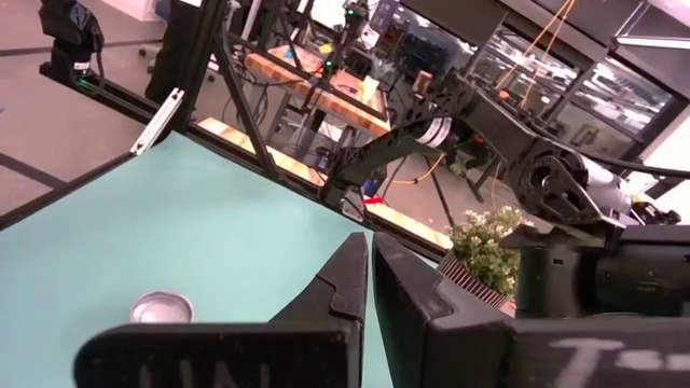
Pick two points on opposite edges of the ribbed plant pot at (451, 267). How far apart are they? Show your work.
Real span ≈ 12.5 cm
Edge pixels: (443, 258), (499, 306)
Span in the image = √((499 − 443)² + (306 − 258)²) = 74 px
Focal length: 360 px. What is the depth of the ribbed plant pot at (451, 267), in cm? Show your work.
Distance = focal length × real span ÷ span in the image = 360 × 12.5 ÷ 74 = 60.8 cm
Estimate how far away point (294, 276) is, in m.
0.577
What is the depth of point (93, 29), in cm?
71.3
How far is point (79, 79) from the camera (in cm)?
73.9
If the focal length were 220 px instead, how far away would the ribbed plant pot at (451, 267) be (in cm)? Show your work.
Distance = focal length × real span ÷ span in the image = 220 × 12.5 ÷ 74 = 37.2 cm
